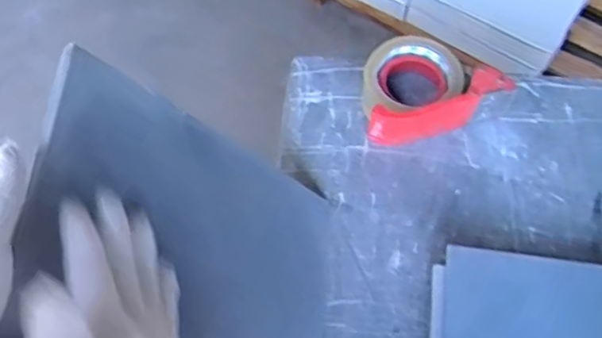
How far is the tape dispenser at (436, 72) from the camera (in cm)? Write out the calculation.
Edge pixels: (362, 86), (515, 86)
Actual size: about 16.5 cm
Size in the image = 515 - 362 = 153 px
Focal length: about 600 px
Distance = focal length * actual size / size in the image = 600 * 16.5 / 153 = 64.7 cm
